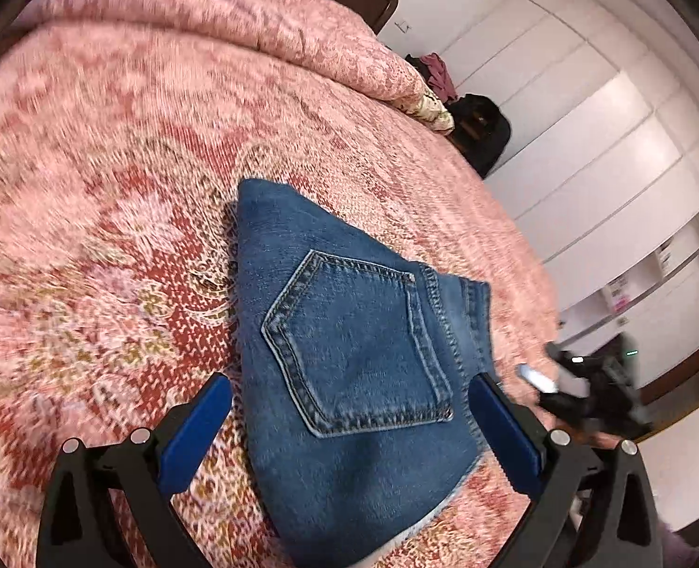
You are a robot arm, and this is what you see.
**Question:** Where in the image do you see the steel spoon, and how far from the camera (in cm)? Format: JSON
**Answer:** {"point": null, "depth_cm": null}

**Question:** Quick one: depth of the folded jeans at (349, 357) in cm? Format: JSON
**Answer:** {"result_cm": 16.0}

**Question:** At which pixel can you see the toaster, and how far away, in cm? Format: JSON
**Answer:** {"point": null, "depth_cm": null}

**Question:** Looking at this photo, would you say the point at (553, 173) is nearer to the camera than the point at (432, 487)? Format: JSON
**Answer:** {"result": false}

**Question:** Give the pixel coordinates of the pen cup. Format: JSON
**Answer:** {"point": null}

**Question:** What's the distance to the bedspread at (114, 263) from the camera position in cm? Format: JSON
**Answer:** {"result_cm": 11.7}

